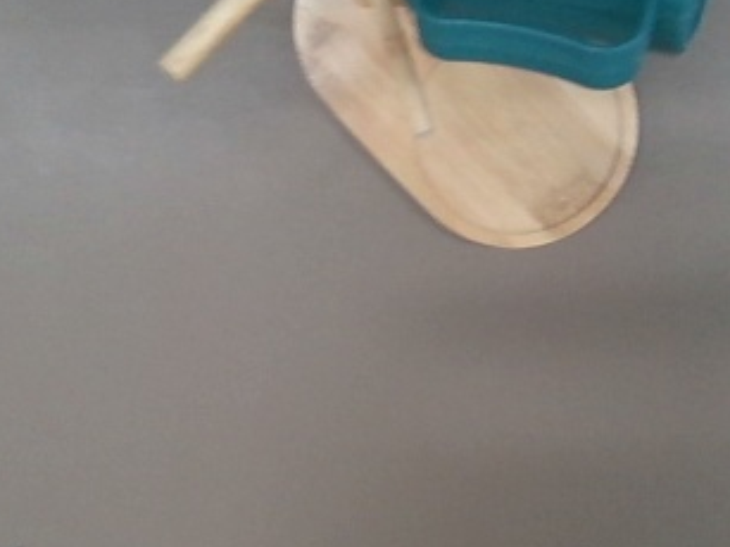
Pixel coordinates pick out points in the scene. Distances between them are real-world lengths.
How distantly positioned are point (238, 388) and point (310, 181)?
0.439ft

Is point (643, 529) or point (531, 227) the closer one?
point (531, 227)

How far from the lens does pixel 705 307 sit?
55.5 cm

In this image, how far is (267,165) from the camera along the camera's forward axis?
545mm

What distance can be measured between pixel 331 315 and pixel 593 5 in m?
0.30

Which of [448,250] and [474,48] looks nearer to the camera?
[474,48]

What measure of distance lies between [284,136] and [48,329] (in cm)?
18.6

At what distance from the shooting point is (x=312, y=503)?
0.58m

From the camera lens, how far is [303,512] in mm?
577

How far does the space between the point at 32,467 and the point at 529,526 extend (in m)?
0.31

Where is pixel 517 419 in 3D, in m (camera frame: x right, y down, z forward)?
(0.093, 0.090, 0.567)

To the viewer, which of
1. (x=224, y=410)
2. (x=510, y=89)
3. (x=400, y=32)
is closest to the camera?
(x=400, y=32)

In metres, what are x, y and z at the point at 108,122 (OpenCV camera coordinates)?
(-0.151, -0.089, 0.541)

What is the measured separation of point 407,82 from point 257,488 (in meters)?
0.26

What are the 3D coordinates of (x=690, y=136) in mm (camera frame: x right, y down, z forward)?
(191, -80, 539)

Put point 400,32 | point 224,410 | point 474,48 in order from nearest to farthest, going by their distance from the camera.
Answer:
point 474,48 < point 400,32 < point 224,410

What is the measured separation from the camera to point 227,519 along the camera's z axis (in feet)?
1.90

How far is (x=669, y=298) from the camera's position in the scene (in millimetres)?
554

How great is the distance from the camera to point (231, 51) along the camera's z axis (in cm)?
53.5

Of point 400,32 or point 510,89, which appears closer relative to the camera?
point 400,32

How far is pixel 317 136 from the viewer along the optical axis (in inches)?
21.33

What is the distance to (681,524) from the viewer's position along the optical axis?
0.58m

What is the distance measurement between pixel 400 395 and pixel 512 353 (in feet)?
0.24
